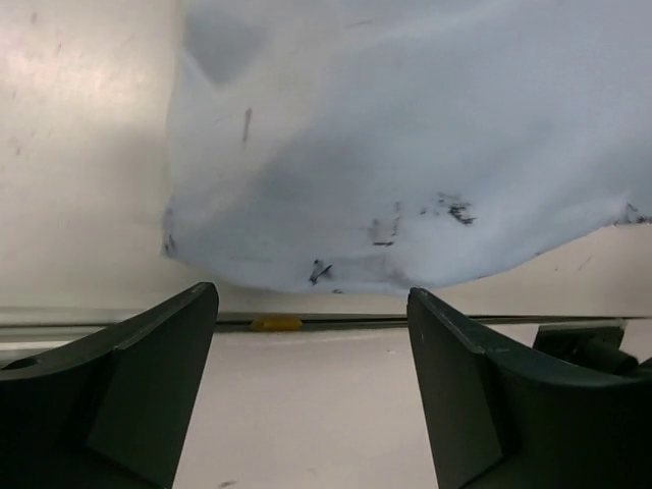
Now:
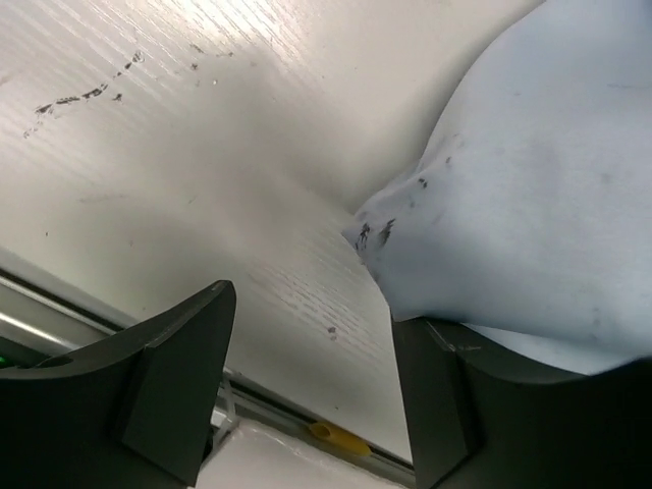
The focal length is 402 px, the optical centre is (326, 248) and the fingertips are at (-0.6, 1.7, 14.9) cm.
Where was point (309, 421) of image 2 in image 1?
[247, 323]
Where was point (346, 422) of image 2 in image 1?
[269, 307]
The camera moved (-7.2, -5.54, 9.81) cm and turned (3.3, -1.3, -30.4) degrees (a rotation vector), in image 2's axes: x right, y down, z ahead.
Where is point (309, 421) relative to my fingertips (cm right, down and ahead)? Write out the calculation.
Match in image 1: (247, 323)
Lens distortion: small
Corrected for the turn = (247, 323) rotated by (-3.3, 1.3, 30.4) degrees = (222, 297)
Shift in y = 297 - 421 = -124 px
Pixels from centre = 297 - 248 = 49 px
Depth = (focal length * move down - pixels from centre * move ahead) / shift = (402 * (-5.54) - 49 * 9.81) / (-124) = (-2227.08 - 480.69) / (-124) = -2707.77 / (-124) = 21.8 cm
Right of the camera = (x - centre x) * depth / focal length = (309 - 326) * 21.8 / 402 = -0.9 cm
Down from the camera = (y - centre y) * depth / focal length = (421 - 248) * 21.8 / 402 = 9.4 cm
Offset = (right, down, depth) - fingertips = (-0.9, 9.4, 21.8) - (-0.6, 1.7, 14.9) = (-0.3, 7.7, 6.9) cm
Would the fingertips close on that exact spot? no
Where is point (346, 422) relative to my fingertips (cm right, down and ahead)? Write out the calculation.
Match in image 1: (269, 307)
Lens distortion: small
Corrected for the turn = (269, 307) rotated by (-3.3, 1.3, 30.4) degrees = (249, 295)
Shift in y = 295 - 422 = -127 px
Pixels from centre = 295 - 248 = 47 px
Depth = (focal length * move down - pixels from centre * move ahead) / shift = (402 * (-5.54) - 47 * 9.81) / (-127) = (-2227.08 - 461.07) / (-127) = -2688.15 / (-127) = 21.2 cm
Right of the camera = (x - centre x) * depth / focal length = (346 - 326) * 21.2 / 402 = 1.1 cm
Down from the camera = (y - centre y) * depth / focal length = (422 - 248) * 21.2 / 402 = 9.2 cm
Offset = (right, down, depth) - fingertips = (1.1, 9.2, 21.2) - (-0.6, 1.7, 14.9) = (1.7, 7.5, 6.3) cm
Would the fingertips close on that exact spot? no
